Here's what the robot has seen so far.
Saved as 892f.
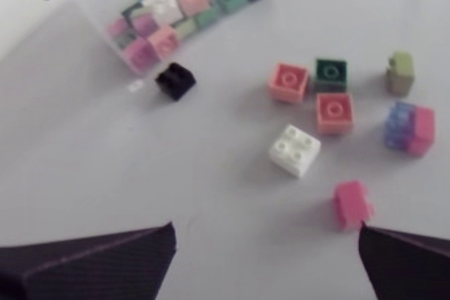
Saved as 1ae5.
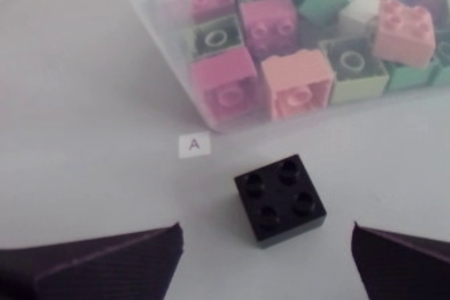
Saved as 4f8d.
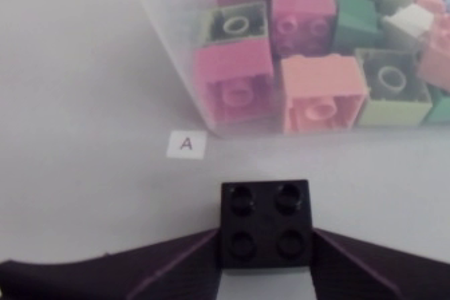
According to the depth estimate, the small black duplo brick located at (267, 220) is 10.0 cm from the camera.
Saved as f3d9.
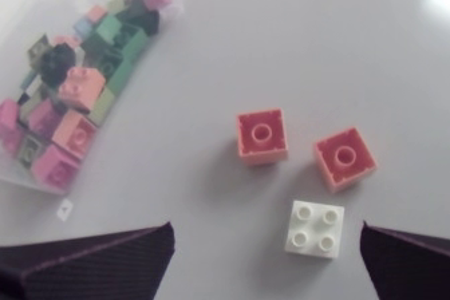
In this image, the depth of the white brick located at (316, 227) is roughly 17.5 cm.
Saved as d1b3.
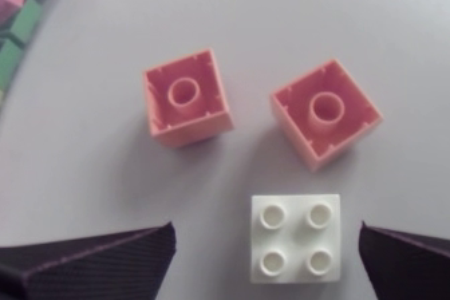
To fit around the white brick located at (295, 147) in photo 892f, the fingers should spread 3.6 cm.
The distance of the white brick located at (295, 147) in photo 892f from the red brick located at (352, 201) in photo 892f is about 6.7 cm.
